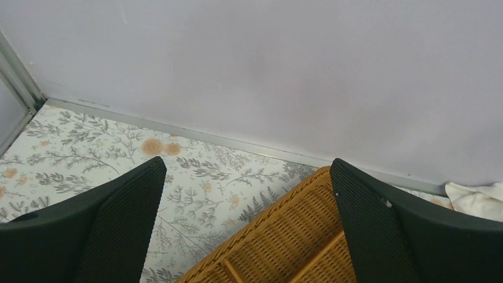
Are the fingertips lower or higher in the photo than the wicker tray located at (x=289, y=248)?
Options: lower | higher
higher
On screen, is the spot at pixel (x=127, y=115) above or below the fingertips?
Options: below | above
above
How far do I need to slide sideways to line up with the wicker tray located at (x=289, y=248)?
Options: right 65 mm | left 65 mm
right 65 mm
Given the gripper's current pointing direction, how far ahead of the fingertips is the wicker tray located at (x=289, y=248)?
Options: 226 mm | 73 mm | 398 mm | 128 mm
73 mm
